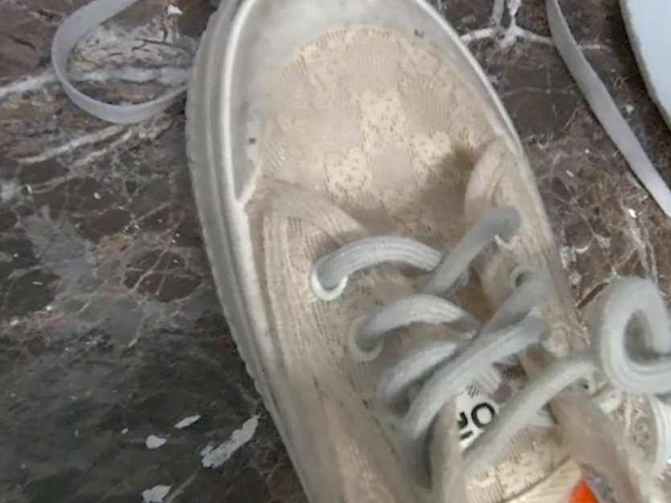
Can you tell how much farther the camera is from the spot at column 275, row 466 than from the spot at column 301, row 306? 4 centimetres
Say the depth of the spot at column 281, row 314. 12 centimetres
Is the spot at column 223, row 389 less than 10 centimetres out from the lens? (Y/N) N
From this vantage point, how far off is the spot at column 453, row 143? 15 centimetres
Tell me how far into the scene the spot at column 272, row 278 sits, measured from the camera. 13 centimetres
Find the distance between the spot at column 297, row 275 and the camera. 12 centimetres
